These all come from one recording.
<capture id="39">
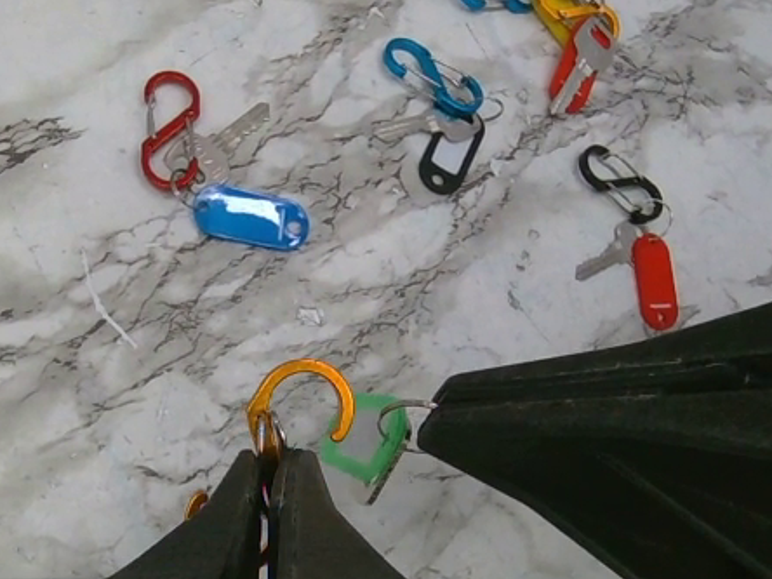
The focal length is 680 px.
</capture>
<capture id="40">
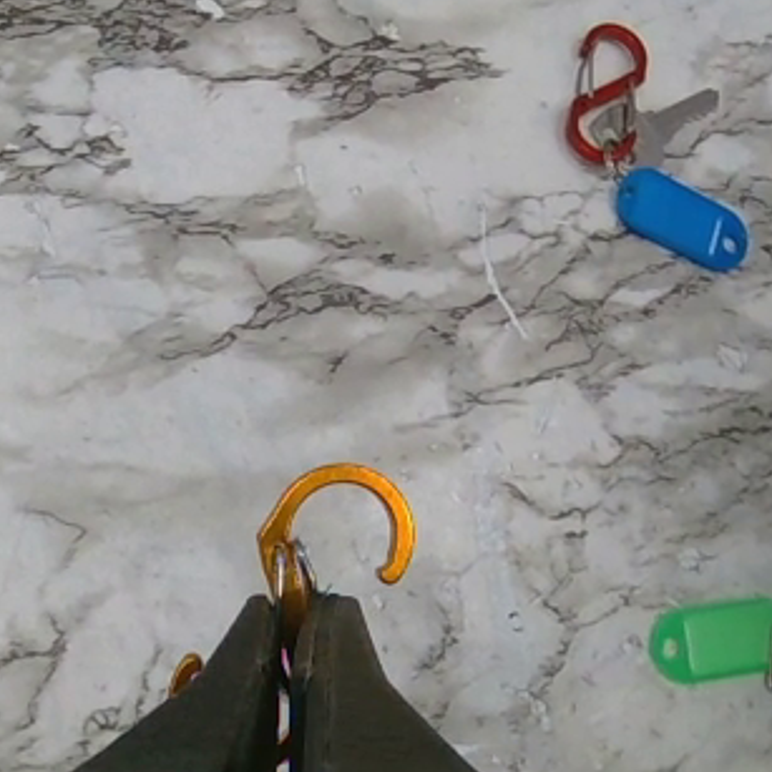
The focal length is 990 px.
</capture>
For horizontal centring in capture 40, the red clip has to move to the left.
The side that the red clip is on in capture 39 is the left.
